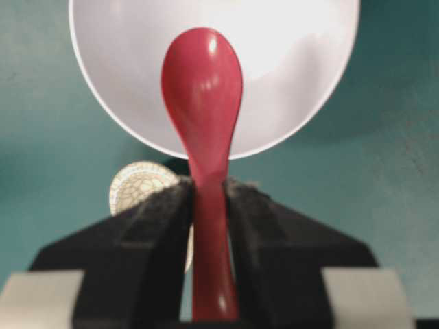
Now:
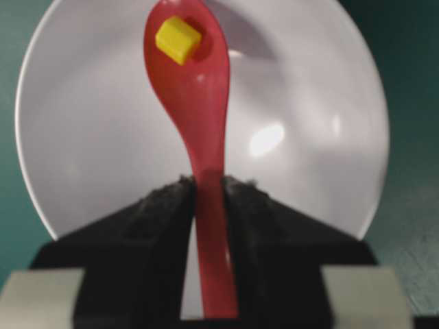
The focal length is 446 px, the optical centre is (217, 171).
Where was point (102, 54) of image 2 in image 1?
out of view
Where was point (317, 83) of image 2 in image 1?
out of view
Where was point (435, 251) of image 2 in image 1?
[399, 131]
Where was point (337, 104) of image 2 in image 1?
out of view
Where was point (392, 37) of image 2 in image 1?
out of view
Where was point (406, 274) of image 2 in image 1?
[375, 151]
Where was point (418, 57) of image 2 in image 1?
out of view
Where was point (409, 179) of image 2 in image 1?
[380, 68]
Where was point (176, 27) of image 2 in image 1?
out of view
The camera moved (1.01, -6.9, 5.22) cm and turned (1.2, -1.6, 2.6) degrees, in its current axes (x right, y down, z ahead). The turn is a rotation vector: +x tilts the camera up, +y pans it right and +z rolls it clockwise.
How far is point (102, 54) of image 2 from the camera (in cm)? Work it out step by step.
In image 1: out of view, so can't triangulate
Depth by eye: about 22.1 cm
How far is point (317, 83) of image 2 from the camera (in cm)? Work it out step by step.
In image 1: out of view, so can't triangulate
Depth by eye: about 20.2 cm
